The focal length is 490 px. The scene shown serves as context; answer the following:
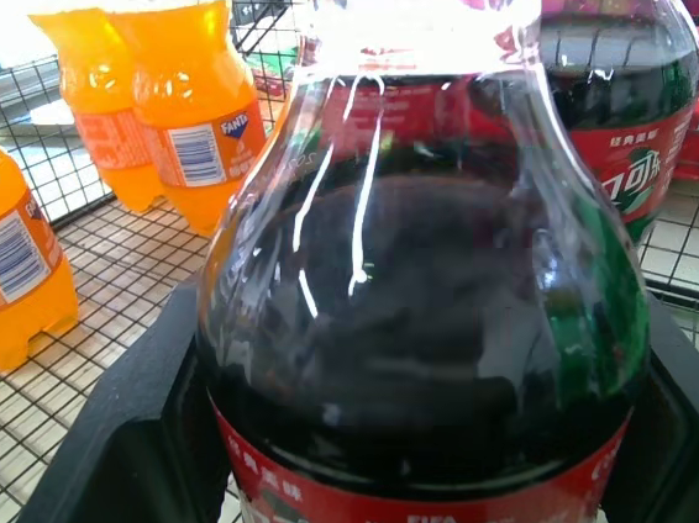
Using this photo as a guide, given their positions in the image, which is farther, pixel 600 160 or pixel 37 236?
pixel 37 236

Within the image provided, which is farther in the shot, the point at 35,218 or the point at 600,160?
the point at 35,218

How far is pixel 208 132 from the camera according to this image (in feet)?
0.81

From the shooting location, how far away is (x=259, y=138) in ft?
0.91

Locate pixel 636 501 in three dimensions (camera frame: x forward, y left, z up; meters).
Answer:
(0.067, -0.039, -0.033)

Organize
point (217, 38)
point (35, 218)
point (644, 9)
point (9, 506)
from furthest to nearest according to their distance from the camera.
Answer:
point (217, 38) > point (35, 218) > point (9, 506) > point (644, 9)

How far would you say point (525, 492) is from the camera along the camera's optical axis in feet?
0.18

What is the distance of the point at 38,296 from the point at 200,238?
93 mm

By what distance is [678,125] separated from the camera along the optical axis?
12.7 cm

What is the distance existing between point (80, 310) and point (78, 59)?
13.7 centimetres

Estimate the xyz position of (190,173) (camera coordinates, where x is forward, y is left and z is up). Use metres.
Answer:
(0.252, 0.082, 0.046)

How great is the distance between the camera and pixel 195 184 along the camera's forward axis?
256mm

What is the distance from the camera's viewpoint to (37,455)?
0.19 meters

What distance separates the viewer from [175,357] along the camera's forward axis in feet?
0.22

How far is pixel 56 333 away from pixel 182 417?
0.21 meters

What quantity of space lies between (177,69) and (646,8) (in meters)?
0.20

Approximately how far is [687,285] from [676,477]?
20.1 cm

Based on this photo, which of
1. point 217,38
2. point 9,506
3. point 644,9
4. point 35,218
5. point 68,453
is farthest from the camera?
point 217,38

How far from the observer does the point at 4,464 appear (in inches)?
7.38

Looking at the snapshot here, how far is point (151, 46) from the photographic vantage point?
227 mm

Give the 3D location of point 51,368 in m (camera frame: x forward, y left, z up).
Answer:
(0.224, 0.137, -0.049)
